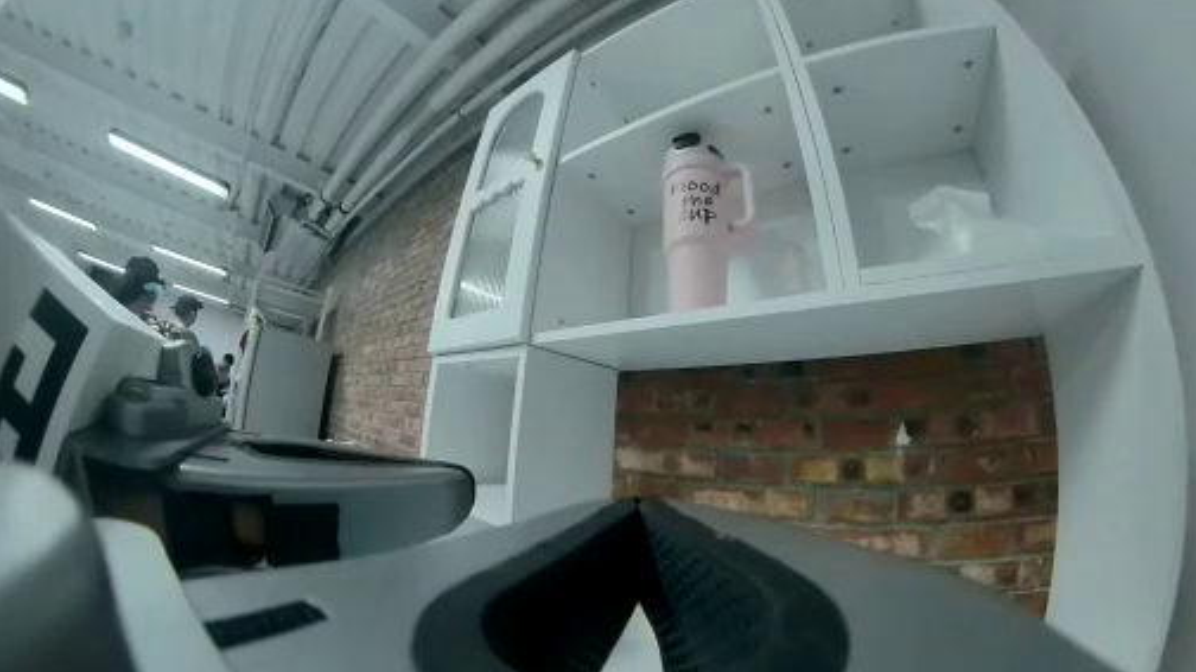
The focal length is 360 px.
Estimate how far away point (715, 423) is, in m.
0.623
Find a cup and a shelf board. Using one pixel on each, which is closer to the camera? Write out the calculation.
Cup: pixel (694, 226), depth ~ 42.2 cm
Shelf board: pixel (831, 321), depth ~ 33.0 cm
Compare the depths: 33.0 < 42.2
Answer: shelf board
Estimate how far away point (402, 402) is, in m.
1.302
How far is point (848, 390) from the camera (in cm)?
51.9
